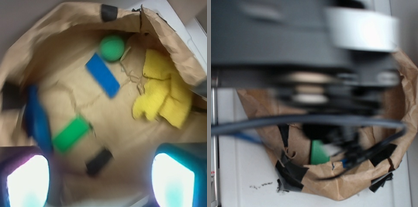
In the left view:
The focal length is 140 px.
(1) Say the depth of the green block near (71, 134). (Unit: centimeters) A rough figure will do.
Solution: 22 centimeters
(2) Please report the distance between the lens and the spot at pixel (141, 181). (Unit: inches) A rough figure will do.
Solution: 9 inches
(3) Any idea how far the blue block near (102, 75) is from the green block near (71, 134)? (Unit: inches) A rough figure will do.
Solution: 4 inches
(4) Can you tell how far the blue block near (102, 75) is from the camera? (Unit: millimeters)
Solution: 226 millimeters
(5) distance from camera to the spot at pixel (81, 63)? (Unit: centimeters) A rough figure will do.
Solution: 23 centimeters
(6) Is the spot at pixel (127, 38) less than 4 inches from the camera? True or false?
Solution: False
